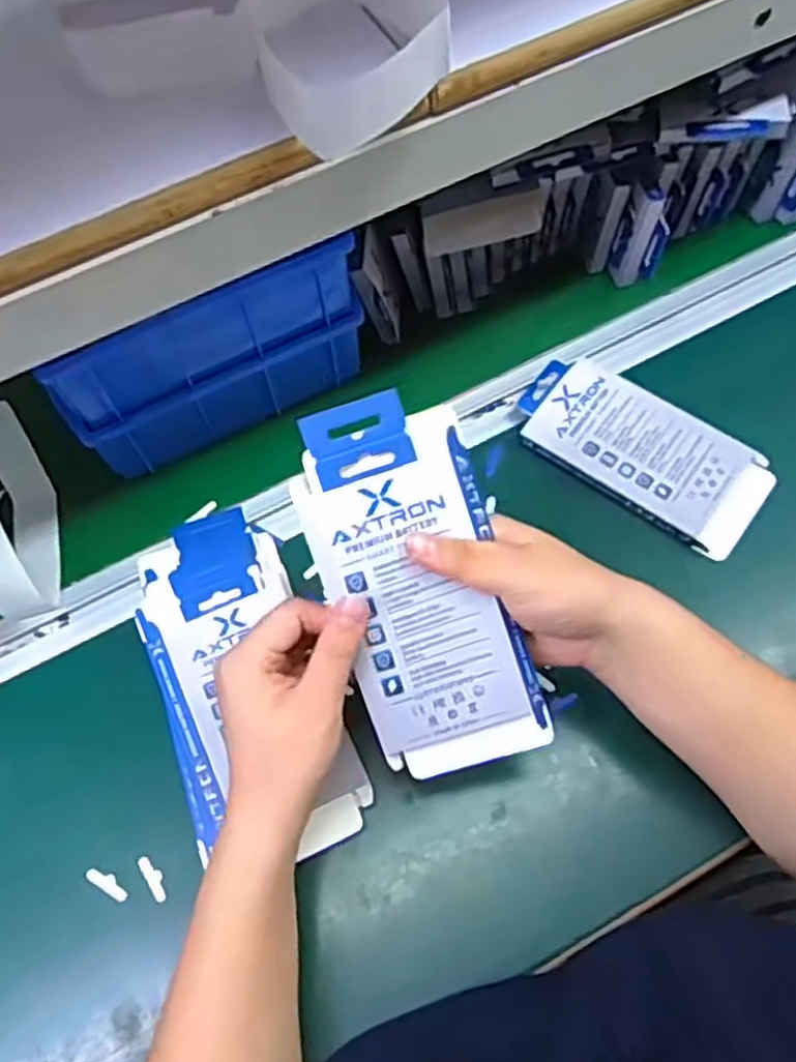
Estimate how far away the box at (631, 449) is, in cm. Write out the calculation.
Endpoints: (530, 383), (752, 520)
Physical size: about 17.4 cm
Size in the image = sqrt((752 - 530)^2 + (520 - 383)^2) = 261 px
Focal length: about 800 px
Depth = focal length * physical size / size in the image = 800 * 17.4 / 261 = 53.3 cm
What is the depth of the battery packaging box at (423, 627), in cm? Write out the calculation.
Endpoints: (358, 400), (480, 765)
Physical size: about 18.8 cm
Size in the image = sqrt((480 - 358)^2 + (765 - 400)^2) = 385 px
Depth = focal length * physical size / size in the image = 800 * 18.8 / 385 = 39.1 cm
